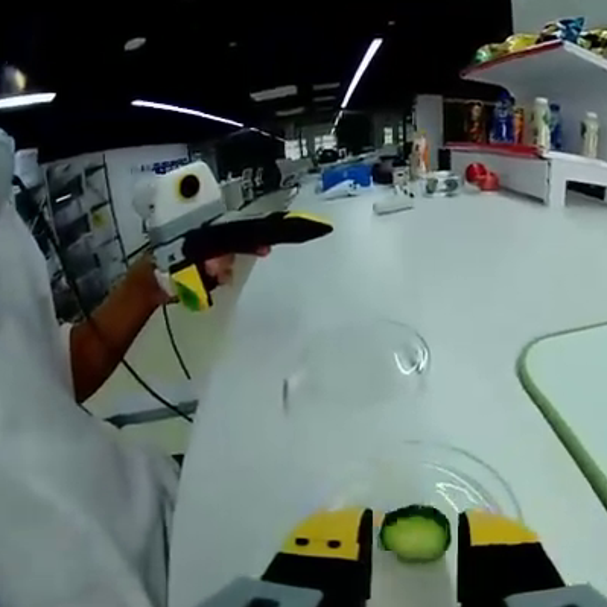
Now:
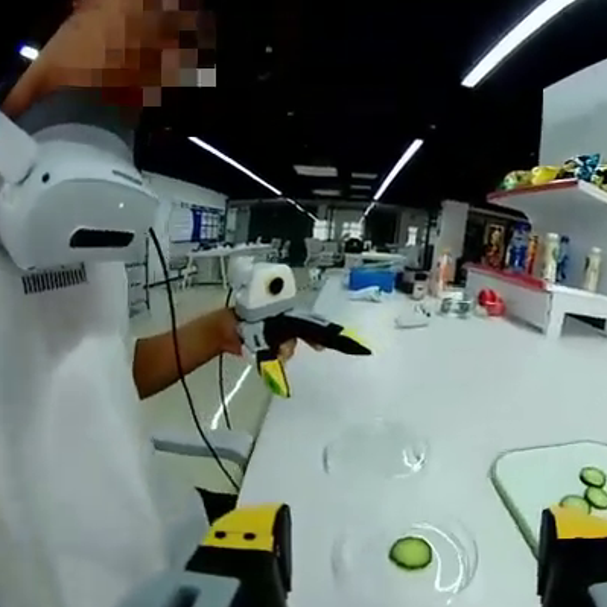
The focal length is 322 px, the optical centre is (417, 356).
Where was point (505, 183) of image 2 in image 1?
[478, 56]
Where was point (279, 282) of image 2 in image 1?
[192, 181]
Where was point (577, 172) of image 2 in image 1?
[560, 35]
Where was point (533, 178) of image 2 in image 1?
[509, 47]
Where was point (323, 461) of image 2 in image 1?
[284, 392]
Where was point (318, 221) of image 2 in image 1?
[288, 142]
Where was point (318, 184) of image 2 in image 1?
[280, 106]
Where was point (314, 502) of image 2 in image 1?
[271, 460]
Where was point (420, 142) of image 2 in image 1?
[380, 40]
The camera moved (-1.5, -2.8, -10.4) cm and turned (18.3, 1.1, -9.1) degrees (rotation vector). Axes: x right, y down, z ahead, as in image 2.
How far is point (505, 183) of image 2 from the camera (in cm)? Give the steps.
Match in image 1: (478, 56)
Lens distortion: too large to triangulate
Estimated depth ≈ 132.6 cm
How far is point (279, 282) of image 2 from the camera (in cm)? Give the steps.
Match in image 1: (192, 181)
Lens distortion: too large to triangulate
Estimated depth ≈ 35.9 cm
